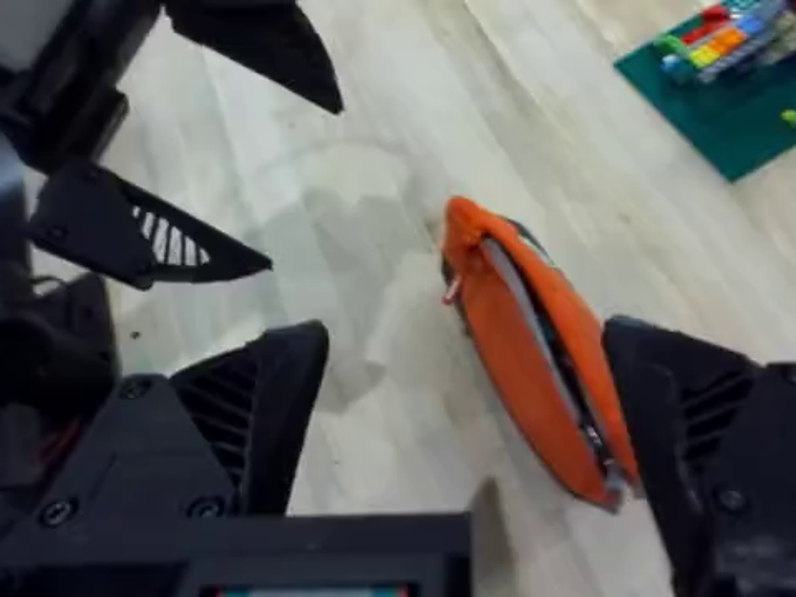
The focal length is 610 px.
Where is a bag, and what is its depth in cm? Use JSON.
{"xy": [529, 347], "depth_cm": 37.3}
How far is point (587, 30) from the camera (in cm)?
57.5
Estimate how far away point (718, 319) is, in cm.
43.8
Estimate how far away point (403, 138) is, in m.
0.566
